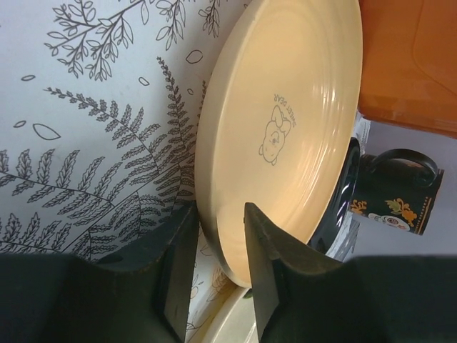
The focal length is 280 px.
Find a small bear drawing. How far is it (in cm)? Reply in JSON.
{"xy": [278, 126], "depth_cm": 19.4}
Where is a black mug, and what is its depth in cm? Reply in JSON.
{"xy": [398, 181], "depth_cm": 40.3}
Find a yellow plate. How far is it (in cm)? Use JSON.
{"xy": [278, 112], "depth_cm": 18.8}
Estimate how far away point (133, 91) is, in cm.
10.6
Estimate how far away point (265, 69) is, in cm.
16.1
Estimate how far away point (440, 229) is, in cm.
50.4
